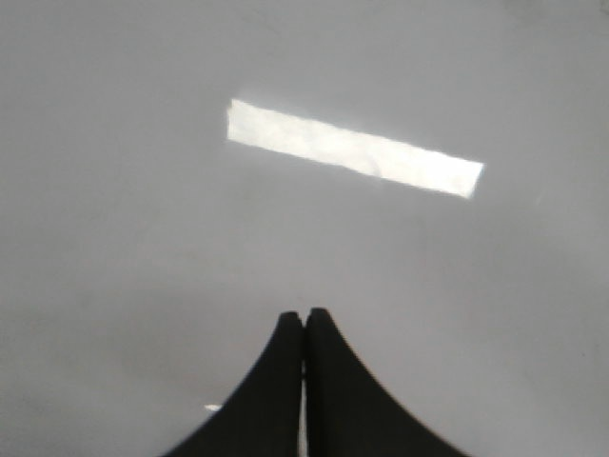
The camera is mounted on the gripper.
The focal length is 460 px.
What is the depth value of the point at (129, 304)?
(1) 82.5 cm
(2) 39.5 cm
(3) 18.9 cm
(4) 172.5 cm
(3) 18.9 cm
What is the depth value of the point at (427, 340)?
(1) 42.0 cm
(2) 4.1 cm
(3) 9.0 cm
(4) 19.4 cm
(4) 19.4 cm
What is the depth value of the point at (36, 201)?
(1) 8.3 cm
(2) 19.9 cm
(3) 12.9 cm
(2) 19.9 cm
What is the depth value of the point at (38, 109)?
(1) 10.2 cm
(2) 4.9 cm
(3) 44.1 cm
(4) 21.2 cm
(4) 21.2 cm
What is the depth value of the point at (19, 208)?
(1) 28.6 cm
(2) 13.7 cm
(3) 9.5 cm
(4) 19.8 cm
(4) 19.8 cm
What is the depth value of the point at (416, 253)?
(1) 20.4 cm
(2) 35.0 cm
(1) 20.4 cm
